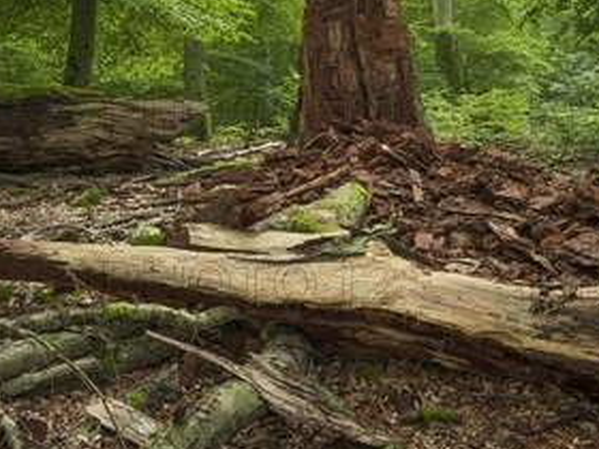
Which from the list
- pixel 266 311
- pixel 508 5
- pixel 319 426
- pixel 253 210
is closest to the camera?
pixel 319 426

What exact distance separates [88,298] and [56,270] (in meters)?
0.31

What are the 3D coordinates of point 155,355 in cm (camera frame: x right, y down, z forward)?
(-71, 64, 332)

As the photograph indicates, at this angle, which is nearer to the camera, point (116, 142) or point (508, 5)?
point (116, 142)

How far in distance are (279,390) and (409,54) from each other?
418 centimetres

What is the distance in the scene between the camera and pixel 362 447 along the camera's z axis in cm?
260

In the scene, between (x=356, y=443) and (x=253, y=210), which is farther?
(x=253, y=210)

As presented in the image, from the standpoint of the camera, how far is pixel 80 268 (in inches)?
134

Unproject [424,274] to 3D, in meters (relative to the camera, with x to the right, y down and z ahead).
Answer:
(0.57, 0.22, 3.02)

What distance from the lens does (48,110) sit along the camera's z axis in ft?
22.8

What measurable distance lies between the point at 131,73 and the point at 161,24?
6512 mm

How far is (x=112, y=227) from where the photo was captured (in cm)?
476

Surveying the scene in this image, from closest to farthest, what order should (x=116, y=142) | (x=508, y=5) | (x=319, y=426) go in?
(x=319, y=426)
(x=116, y=142)
(x=508, y=5)

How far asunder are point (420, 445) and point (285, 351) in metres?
0.70

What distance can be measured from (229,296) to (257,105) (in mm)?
14883

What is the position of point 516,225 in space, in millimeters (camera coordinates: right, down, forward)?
(1286, 0, 3891)

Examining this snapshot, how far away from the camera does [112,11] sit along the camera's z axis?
10.2m

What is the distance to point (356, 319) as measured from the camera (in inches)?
115

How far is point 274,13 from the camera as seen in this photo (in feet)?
42.0

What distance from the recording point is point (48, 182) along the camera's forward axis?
668 centimetres

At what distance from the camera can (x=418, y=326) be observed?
2.82 metres

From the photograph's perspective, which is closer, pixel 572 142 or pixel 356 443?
pixel 356 443

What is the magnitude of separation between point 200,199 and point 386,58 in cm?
216
